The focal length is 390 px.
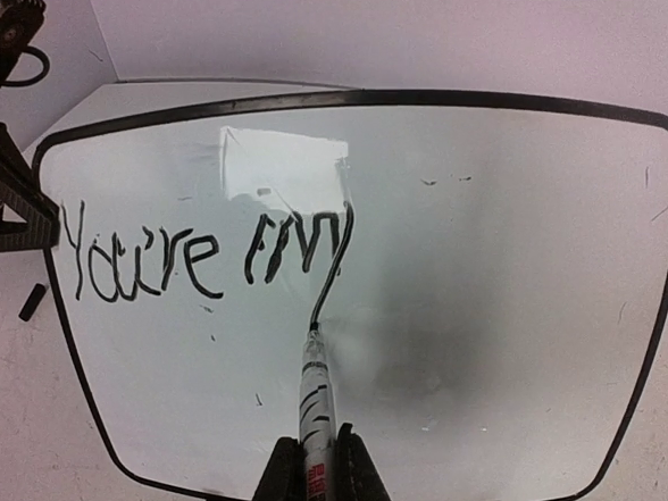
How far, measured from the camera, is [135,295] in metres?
0.158

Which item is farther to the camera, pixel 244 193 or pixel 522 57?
pixel 522 57

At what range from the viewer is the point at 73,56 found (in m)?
0.617

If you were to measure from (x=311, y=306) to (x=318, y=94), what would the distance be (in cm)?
8.0

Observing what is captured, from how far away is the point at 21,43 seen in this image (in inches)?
5.20

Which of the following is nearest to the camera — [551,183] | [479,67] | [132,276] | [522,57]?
[551,183]

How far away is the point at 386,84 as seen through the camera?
22.51 inches

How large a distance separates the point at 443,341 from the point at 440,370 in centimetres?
1.4

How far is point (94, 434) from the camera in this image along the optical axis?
0.784 feet

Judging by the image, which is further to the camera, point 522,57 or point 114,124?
point 522,57

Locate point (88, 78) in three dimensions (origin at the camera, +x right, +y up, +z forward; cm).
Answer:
(-52.5, 37.4, 67.4)

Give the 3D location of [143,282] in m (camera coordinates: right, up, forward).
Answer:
(-0.082, -0.014, 0.156)

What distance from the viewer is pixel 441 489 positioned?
0.178 meters

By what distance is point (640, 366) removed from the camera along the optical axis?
144 millimetres

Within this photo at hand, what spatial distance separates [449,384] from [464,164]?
9.2 cm

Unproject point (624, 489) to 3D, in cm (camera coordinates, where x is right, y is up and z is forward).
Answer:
(20.7, -16.6, 18.8)

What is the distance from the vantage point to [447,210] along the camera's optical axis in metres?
0.137

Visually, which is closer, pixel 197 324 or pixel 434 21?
pixel 197 324

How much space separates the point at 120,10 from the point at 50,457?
30.49 inches

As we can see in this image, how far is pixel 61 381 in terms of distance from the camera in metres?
0.268

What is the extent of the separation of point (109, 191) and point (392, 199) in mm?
116

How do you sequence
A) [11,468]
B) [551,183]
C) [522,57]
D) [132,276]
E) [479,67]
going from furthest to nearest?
[479,67] → [522,57] → [11,468] → [132,276] → [551,183]

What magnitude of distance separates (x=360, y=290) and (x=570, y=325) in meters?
0.093
